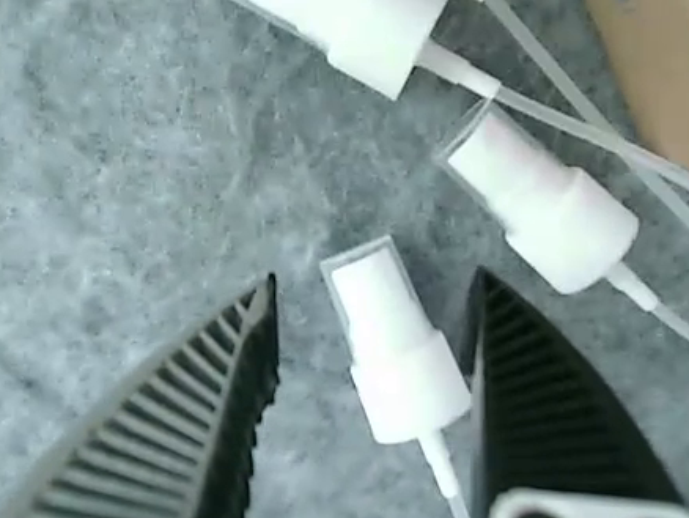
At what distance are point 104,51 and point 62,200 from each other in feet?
0.121

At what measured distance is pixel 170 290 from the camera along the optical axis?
0.175 meters

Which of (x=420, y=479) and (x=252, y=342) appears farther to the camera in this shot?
(x=420, y=479)

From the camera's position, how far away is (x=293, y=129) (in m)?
0.163

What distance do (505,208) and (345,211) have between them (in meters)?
0.039

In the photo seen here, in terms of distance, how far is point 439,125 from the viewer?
16.0 centimetres

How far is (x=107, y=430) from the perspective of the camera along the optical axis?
0.316ft

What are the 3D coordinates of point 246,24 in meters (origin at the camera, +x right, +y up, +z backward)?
(-0.022, 0.053, -0.157)

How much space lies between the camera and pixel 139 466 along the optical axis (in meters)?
0.091

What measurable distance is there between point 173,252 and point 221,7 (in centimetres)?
5.8

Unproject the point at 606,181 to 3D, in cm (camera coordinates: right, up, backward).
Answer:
(6.1, 1.8, -16.5)

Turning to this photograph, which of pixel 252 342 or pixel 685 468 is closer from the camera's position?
pixel 252 342

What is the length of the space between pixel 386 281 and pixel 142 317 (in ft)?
0.208

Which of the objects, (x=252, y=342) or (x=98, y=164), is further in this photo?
(x=98, y=164)

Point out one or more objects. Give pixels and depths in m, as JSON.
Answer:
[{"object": "grey mat", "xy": [43, 122], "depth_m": 0.166}]

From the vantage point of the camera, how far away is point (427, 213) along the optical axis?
0.548 feet

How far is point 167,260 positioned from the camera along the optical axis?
0.567 ft

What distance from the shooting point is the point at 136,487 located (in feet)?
0.287
